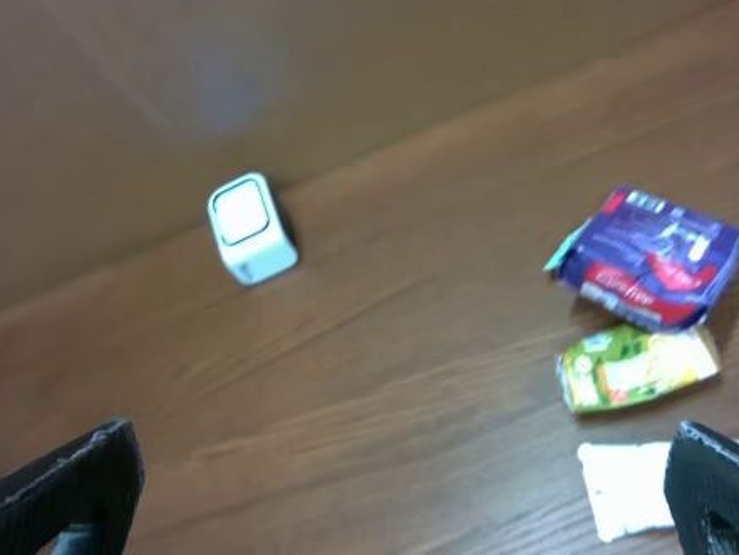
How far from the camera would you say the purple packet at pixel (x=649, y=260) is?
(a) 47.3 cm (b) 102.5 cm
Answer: a
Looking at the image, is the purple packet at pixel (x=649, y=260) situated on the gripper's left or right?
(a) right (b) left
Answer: a
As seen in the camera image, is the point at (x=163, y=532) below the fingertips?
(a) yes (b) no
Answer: a
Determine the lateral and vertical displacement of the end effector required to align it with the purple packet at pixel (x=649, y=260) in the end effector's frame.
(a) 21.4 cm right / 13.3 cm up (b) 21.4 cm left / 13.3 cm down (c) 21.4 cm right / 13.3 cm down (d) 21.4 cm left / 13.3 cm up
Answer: c
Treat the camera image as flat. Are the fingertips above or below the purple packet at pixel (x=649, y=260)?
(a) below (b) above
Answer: a
